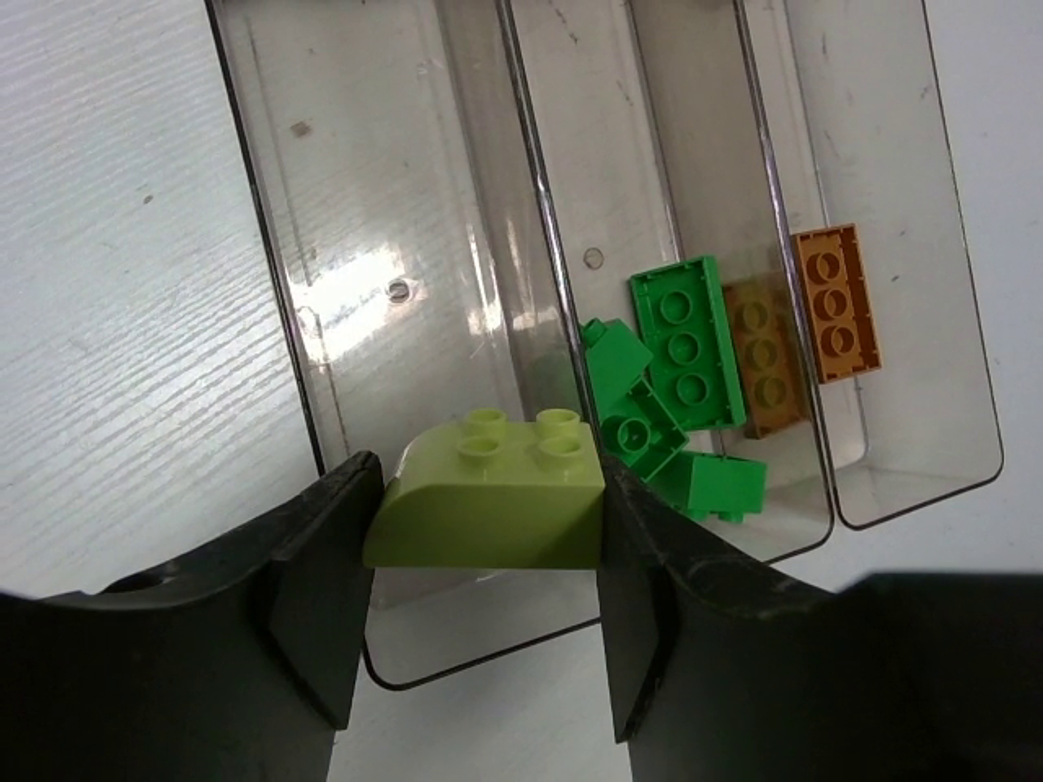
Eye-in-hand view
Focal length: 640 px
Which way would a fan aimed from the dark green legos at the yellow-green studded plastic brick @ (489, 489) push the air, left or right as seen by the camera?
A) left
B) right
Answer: A) left
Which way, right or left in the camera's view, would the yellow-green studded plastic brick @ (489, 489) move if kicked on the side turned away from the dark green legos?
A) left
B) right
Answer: B) right
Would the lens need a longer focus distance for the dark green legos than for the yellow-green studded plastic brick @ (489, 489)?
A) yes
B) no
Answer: A) yes
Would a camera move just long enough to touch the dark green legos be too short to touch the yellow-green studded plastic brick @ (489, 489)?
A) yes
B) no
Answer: B) no
